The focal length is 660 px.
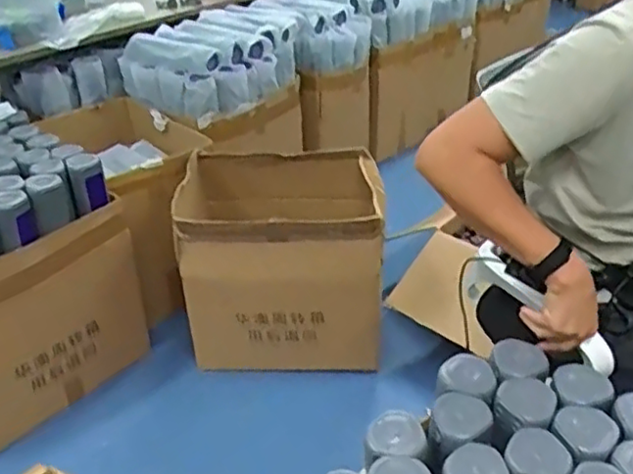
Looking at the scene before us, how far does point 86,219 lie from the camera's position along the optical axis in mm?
1419

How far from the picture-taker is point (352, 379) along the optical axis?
1.738 meters

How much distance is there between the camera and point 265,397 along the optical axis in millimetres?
1707

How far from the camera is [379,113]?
2.664m

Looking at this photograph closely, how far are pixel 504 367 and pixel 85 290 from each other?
0.996 m

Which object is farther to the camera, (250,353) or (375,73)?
(375,73)

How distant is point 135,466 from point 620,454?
1.218 m

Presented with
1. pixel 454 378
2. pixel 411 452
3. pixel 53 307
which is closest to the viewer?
pixel 411 452

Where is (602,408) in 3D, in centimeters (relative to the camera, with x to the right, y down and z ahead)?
(38.6, 23.2, 88.8)

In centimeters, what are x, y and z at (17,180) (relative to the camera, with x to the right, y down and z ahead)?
(-58.9, -11.1, 129.4)

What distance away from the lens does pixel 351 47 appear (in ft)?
7.595

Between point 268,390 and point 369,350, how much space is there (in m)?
0.282

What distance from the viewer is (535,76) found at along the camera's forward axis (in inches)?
34.22

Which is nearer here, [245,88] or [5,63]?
[5,63]

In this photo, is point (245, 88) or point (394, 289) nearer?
point (394, 289)

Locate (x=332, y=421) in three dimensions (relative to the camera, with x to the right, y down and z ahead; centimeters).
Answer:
(4.3, 49.0, 174.4)

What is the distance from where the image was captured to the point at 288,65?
7.093 ft

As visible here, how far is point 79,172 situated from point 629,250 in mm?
1111

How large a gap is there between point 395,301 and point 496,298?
46.6cm

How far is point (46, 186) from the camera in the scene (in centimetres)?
136.6

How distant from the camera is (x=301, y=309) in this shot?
5.248 feet

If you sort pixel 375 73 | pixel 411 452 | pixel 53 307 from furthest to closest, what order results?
pixel 375 73 > pixel 53 307 > pixel 411 452

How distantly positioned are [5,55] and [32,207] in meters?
0.413
